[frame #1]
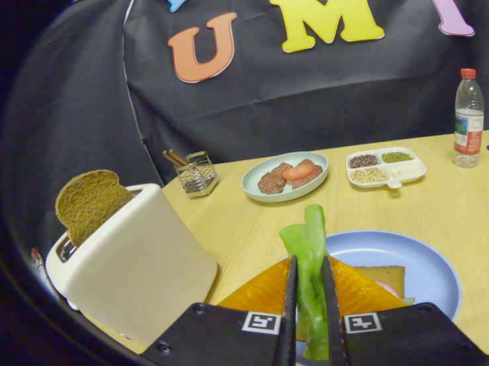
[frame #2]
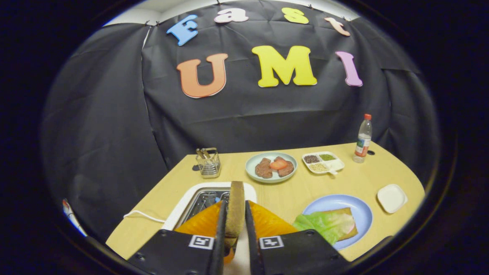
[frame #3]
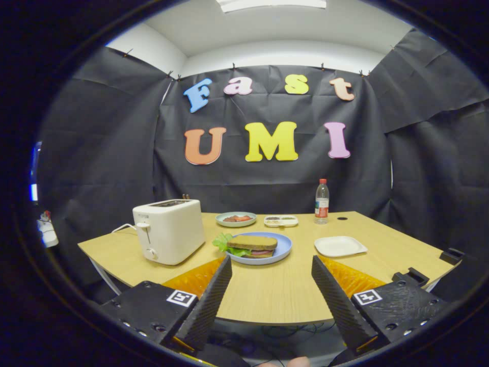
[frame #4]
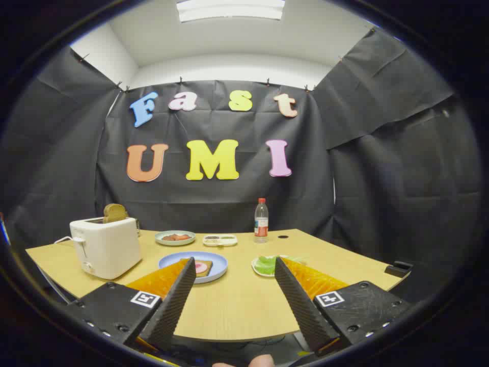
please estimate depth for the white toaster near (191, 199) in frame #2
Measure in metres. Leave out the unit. 0.173
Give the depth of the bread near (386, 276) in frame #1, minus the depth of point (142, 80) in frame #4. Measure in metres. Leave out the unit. -0.881
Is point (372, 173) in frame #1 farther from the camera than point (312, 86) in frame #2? No
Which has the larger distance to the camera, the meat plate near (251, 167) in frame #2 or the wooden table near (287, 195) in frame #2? meat plate
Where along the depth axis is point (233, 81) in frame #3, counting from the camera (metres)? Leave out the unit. 1.105
